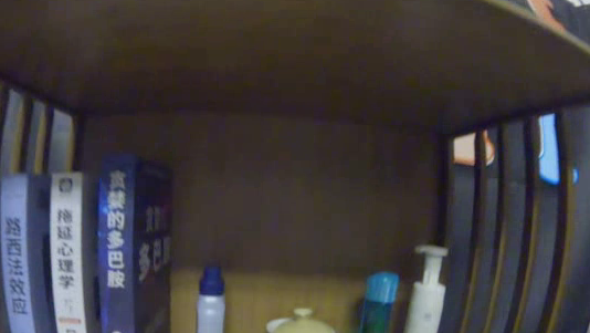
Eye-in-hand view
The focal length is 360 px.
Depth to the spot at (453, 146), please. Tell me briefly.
The spot at (453, 146) appears at a camera distance of 0.510 m.

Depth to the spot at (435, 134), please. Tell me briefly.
The spot at (435, 134) appears at a camera distance of 0.524 m.

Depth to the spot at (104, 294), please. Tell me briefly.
The spot at (104, 294) appears at a camera distance of 0.284 m.

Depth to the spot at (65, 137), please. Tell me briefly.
The spot at (65, 137) appears at a camera distance of 0.446 m.

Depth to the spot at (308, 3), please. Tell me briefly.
The spot at (308, 3) appears at a camera distance of 0.229 m.

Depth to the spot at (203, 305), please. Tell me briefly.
The spot at (203, 305) appears at a camera distance of 0.356 m.

